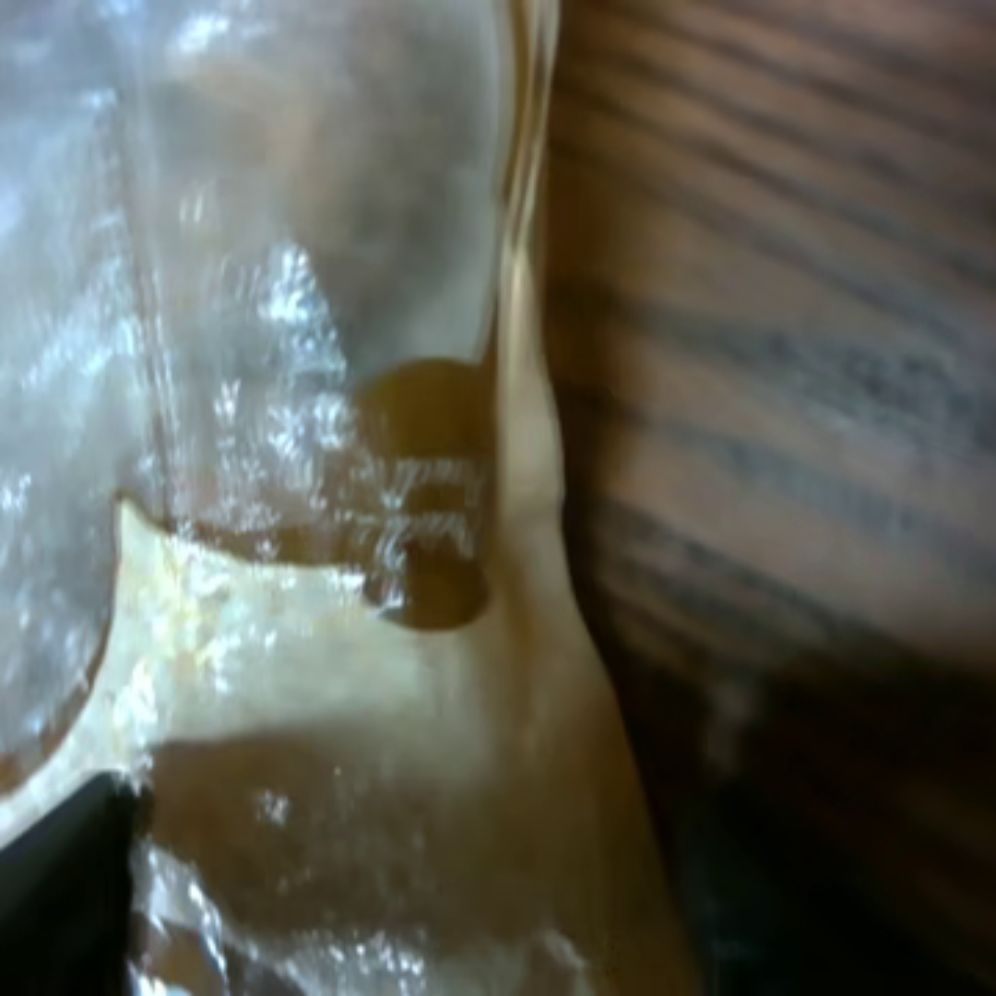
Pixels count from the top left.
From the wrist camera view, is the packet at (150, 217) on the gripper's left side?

yes

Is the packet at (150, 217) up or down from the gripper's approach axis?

up

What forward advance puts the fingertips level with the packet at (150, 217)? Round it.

roughly 0.02 m

